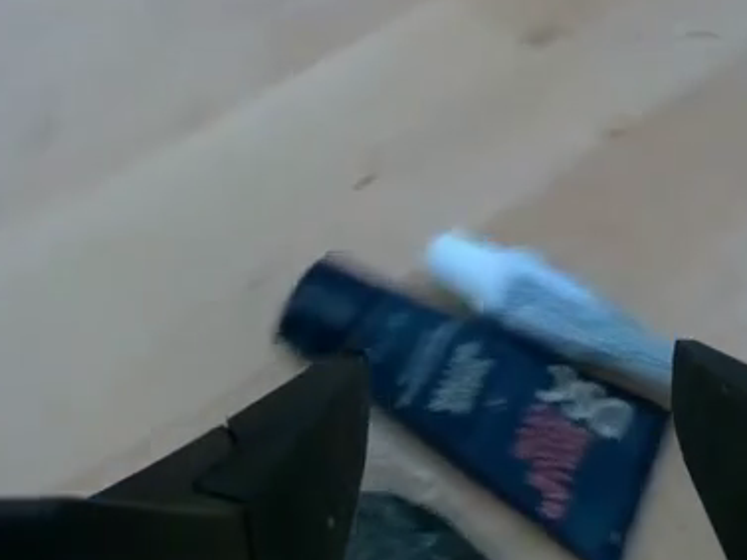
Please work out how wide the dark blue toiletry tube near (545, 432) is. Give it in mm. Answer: Something like 35 millimetres.
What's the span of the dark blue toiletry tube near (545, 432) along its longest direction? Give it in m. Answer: 0.104 metres end to end.
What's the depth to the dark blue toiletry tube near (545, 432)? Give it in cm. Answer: The dark blue toiletry tube near (545, 432) sits about 16.1 centimetres away.
